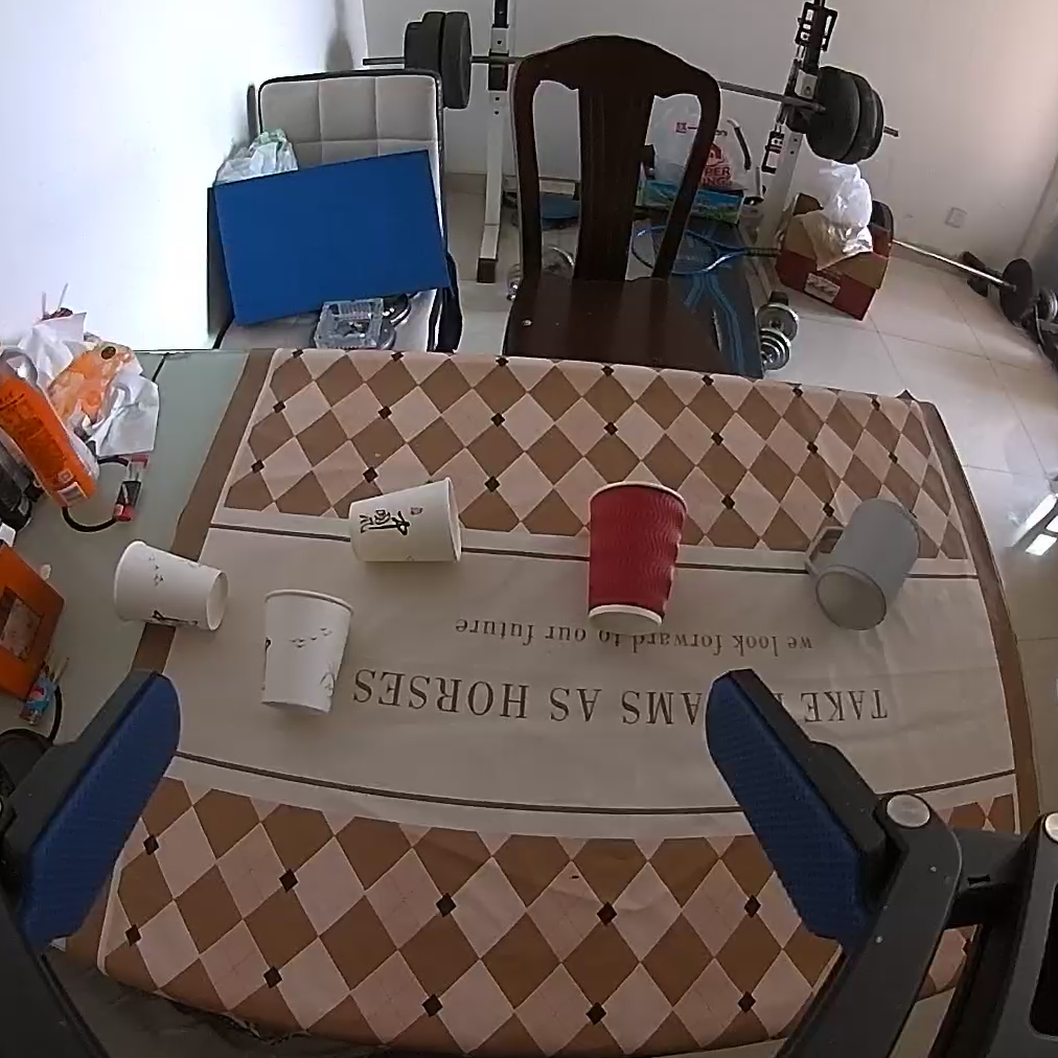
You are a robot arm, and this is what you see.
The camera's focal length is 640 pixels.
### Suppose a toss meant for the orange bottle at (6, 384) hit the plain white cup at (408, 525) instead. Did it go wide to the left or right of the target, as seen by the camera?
right

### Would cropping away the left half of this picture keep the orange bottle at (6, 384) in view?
no

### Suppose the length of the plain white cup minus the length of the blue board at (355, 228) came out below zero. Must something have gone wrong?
no

